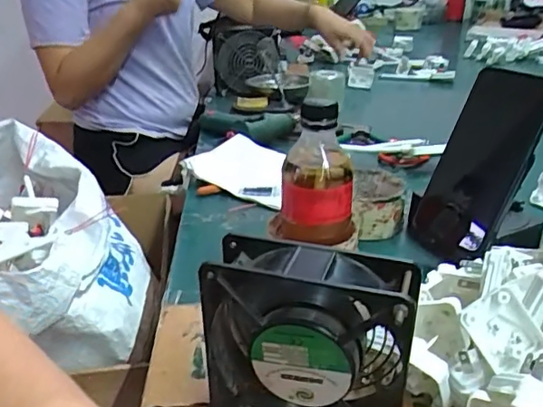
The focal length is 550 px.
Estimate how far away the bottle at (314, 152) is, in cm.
45.8
